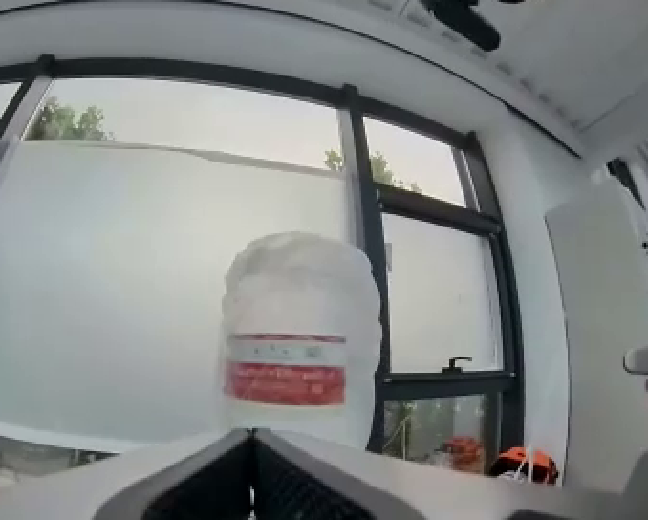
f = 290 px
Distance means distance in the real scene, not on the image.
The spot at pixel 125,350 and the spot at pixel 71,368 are 0.210 m apart.
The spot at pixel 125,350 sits 0.778 m from the camera.
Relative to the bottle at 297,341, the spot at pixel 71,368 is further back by 0.296 m.
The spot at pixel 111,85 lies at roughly 1.122 m from the camera.
